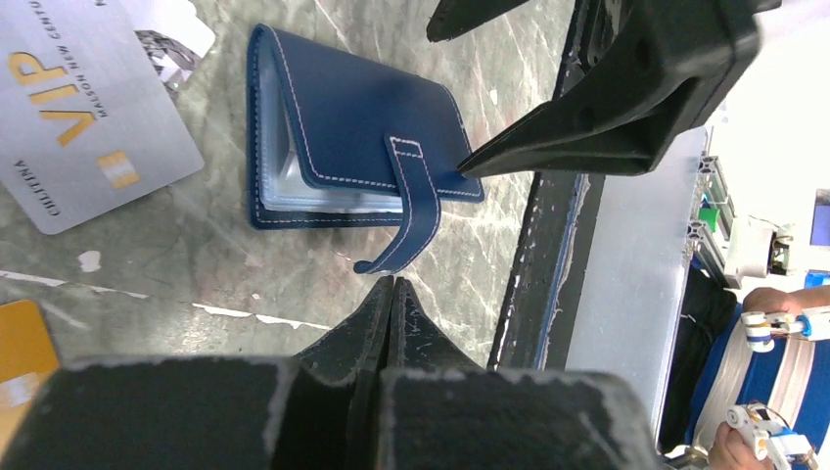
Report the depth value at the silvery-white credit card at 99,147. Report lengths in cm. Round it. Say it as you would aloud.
Fourteen centimetres

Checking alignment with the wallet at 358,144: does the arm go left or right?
Left

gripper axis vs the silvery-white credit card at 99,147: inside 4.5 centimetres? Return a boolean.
False

